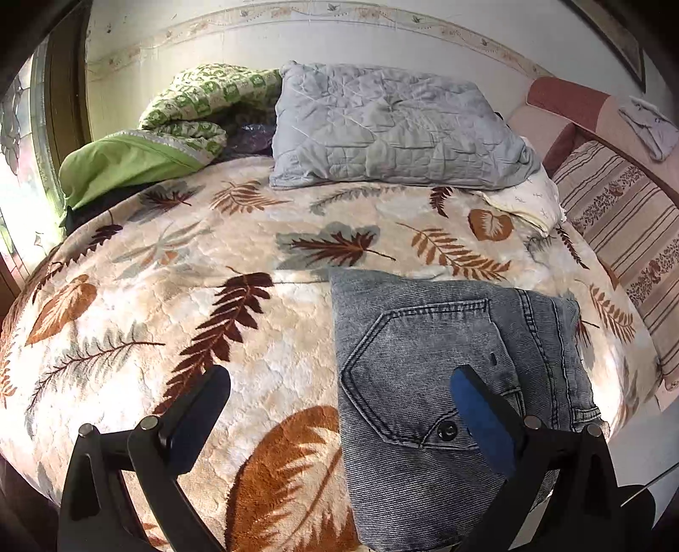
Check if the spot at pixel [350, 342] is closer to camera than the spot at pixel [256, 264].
Yes
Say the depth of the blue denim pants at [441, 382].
About 6.5 inches from the camera.
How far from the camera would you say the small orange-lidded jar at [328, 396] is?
There isn't a small orange-lidded jar in this view.
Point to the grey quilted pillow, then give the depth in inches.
[391, 128], 17.6 inches
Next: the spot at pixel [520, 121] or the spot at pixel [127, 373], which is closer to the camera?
The spot at pixel [127, 373] is closer.
